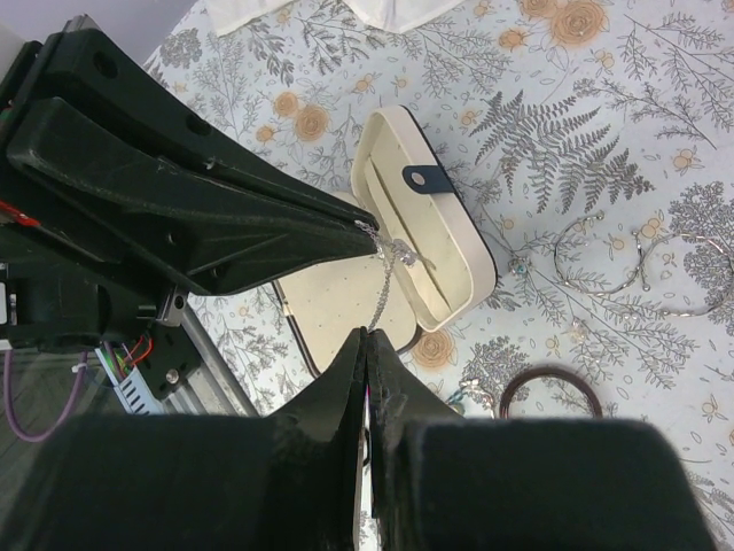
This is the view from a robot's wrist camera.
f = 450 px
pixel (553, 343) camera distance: 36.9 cm
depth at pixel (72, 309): 39.0 cm
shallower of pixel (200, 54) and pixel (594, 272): pixel (594, 272)
